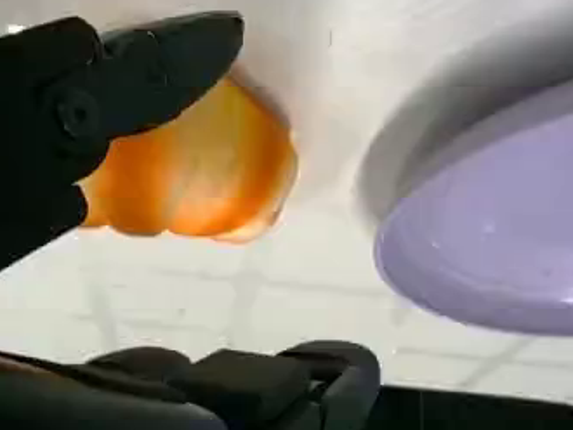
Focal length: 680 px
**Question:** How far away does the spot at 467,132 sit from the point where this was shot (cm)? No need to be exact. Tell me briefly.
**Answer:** I'd estimate 21cm.

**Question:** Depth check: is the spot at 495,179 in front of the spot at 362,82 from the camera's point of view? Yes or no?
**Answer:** No

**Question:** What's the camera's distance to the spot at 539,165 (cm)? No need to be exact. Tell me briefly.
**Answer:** That's 25cm.

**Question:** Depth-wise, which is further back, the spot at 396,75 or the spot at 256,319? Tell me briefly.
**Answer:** The spot at 256,319, I'd say.

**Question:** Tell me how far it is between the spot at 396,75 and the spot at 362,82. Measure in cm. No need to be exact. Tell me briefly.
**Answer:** Somewhere around 1cm.

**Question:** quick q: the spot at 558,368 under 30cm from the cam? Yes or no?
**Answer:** No

